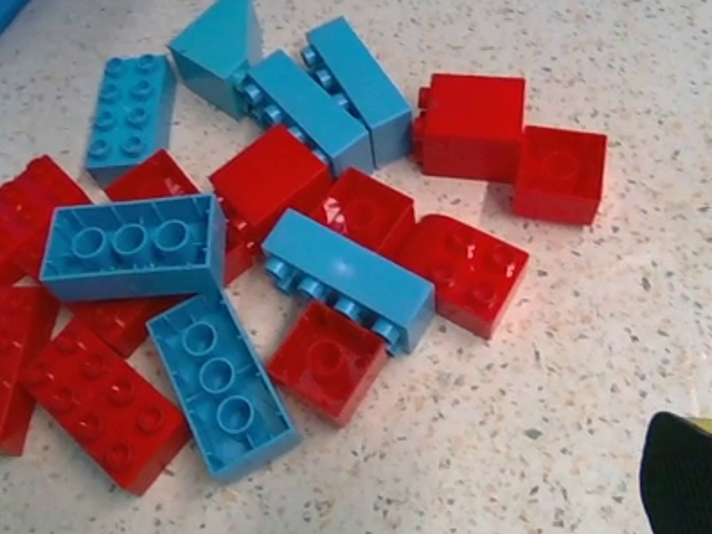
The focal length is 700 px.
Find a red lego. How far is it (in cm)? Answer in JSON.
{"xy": [85, 385], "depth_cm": 26.0}
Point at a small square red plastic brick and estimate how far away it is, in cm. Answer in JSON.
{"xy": [560, 162], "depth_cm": 27.1}
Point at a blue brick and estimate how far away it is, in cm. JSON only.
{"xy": [236, 414], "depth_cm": 24.9}
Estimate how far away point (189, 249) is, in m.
0.25
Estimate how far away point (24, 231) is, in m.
0.30
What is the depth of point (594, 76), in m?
0.32
